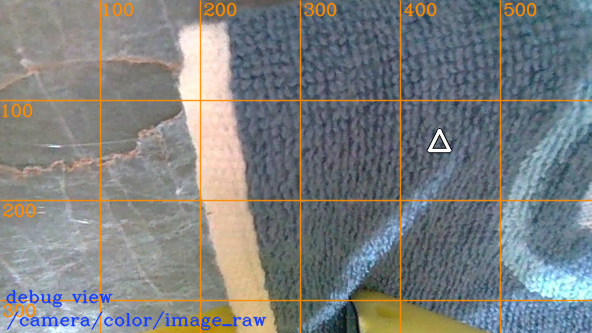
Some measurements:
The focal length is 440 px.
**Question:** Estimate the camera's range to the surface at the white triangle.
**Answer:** About 79 millimetres.

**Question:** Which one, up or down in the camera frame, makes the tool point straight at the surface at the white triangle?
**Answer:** Up.

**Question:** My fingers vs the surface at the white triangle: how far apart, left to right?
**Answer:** 26 millimetres to the right.

